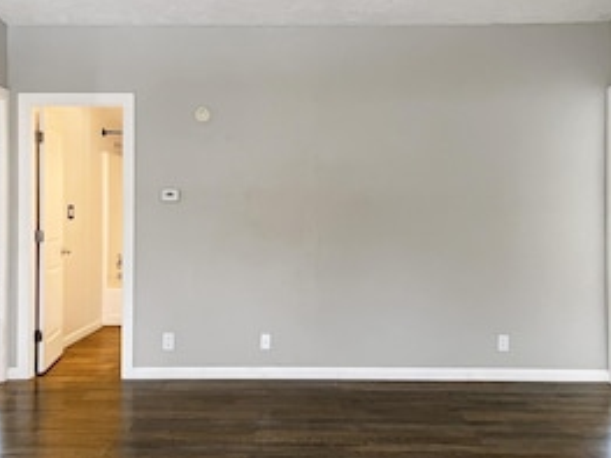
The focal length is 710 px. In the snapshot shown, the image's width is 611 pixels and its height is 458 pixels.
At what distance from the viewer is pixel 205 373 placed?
5.16 metres

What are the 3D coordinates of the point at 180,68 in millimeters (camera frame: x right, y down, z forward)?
(-914, -1167, 5089)

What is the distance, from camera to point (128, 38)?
16.6 ft

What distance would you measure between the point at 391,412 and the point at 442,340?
92 centimetres

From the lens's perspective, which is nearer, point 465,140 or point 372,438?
point 372,438

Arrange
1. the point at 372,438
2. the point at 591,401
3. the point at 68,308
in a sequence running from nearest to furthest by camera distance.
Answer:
the point at 372,438 < the point at 591,401 < the point at 68,308

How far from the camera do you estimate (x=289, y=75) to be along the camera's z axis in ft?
16.7

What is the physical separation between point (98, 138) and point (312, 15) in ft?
9.86

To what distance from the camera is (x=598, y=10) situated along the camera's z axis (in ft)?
16.0

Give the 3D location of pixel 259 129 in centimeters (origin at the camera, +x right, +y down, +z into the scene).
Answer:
(-34, -73, 512)

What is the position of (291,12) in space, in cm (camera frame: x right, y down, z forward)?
(-10, -151, 490)

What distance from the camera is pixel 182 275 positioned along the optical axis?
5.14 m

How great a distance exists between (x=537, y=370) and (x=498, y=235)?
3.32ft

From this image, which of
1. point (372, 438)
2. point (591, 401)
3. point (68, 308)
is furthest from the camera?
point (68, 308)

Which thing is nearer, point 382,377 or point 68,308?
point 382,377

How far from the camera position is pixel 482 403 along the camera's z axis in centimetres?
459

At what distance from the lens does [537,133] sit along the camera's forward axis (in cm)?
509

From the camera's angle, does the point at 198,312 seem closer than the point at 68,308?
Yes

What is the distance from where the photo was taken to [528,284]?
5107mm

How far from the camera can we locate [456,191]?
16.8 ft

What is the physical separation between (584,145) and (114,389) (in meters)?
3.75

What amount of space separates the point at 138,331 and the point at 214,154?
140 centimetres

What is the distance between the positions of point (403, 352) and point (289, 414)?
115 centimetres
